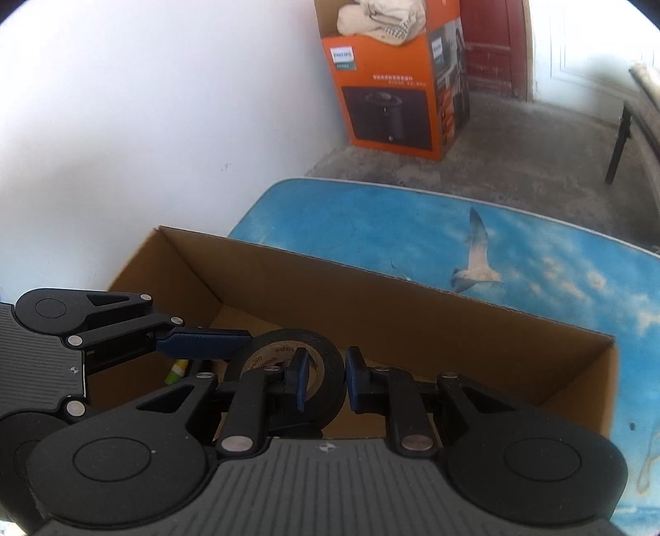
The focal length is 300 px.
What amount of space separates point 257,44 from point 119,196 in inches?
25.77

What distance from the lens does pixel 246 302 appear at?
254 millimetres

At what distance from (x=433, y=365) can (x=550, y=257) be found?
167 mm

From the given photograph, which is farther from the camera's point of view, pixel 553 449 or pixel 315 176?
pixel 315 176

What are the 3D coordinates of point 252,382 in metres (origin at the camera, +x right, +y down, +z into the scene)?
(-0.022, 0.030, 0.085)

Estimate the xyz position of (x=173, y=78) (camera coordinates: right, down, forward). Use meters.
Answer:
(-0.413, -0.541, 0.613)

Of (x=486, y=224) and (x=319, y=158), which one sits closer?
(x=486, y=224)

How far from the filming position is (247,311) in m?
0.277

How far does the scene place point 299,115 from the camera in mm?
1058

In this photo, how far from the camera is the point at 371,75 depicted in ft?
2.970

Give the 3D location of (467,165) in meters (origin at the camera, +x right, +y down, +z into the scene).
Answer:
(0.519, -0.430, 1.008)

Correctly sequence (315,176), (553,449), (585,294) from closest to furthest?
(553,449)
(585,294)
(315,176)

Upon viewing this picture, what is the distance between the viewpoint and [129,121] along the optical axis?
0.569m

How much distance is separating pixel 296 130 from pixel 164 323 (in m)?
1.108

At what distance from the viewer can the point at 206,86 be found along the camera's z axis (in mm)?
711

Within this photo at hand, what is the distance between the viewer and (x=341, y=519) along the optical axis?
0.038 m

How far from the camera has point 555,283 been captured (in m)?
0.214

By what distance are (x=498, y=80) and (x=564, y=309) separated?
166.6 centimetres

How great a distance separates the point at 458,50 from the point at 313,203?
1.093 metres

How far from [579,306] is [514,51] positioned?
162.9 centimetres

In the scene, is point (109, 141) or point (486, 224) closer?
point (486, 224)

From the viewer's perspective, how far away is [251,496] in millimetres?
42

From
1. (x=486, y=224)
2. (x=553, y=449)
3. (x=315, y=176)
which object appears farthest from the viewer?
(x=315, y=176)
